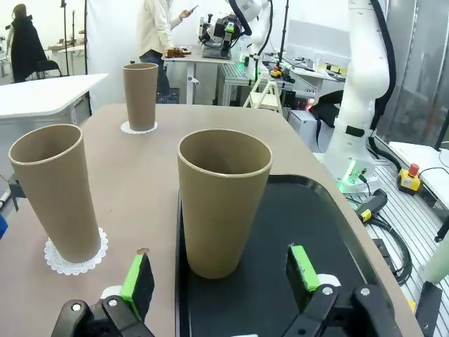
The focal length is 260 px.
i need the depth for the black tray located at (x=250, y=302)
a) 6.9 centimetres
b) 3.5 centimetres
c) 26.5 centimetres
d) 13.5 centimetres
c) 26.5 centimetres
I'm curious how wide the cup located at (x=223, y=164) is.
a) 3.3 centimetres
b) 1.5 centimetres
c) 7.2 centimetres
c) 7.2 centimetres
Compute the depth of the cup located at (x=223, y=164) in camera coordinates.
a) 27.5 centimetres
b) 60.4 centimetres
a) 27.5 centimetres
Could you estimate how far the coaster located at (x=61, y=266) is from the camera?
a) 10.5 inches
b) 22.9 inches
a) 10.5 inches
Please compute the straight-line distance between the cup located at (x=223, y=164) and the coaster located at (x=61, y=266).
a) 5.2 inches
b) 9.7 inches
b) 9.7 inches
